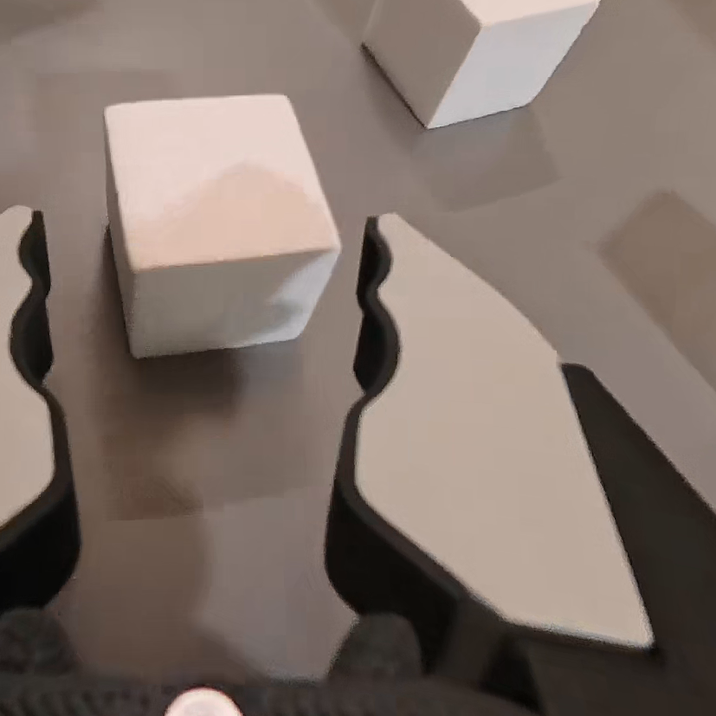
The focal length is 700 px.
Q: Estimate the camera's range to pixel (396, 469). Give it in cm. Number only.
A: 8.2
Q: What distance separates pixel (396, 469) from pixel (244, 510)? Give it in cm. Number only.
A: 10.4
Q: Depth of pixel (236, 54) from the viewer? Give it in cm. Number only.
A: 24.4
